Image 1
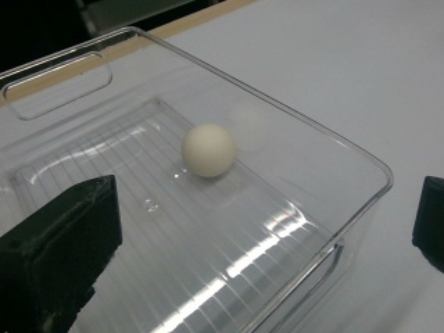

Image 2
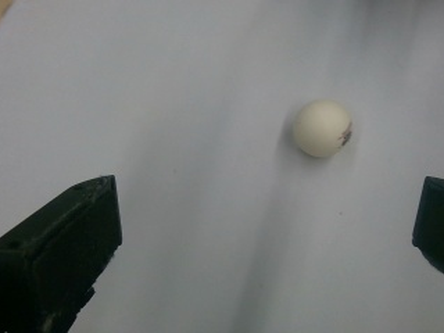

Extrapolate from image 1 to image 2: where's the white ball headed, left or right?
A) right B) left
A) right
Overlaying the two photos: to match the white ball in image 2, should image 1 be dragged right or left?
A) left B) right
B) right
